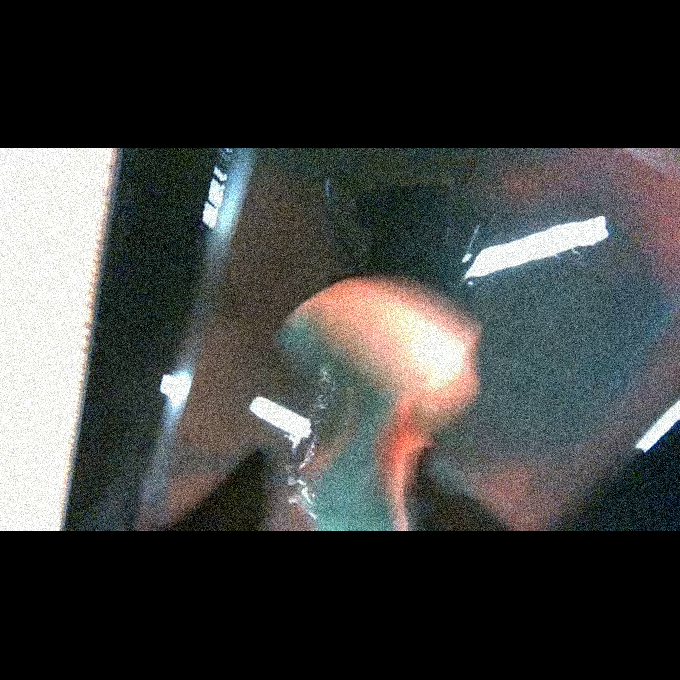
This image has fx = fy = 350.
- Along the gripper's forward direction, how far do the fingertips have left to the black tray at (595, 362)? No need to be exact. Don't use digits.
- Three centimetres.
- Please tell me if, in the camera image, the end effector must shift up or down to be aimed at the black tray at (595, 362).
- Up.
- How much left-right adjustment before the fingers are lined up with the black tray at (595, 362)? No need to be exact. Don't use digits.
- Right: nine centimetres.
